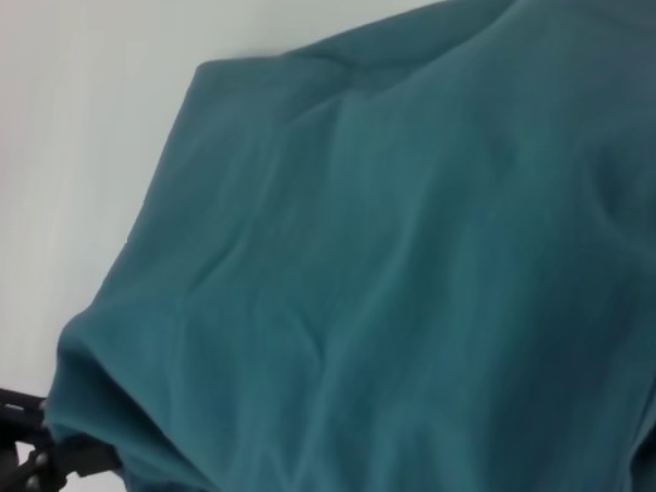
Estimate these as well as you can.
Which sits in front relative to the camera, the spot at pixel (24, 266) or the spot at pixel (296, 1)? The spot at pixel (296, 1)
If I'm looking through this camera, how far away is the spot at pixel (480, 6)? Around 28.8 cm
Estimate the distance from the camera to the spot at pixel (48, 365). Around 48.1 cm
Depth order question: does the spot at pixel (184, 399) come after the spot at pixel (4, 76) going away from the camera? No
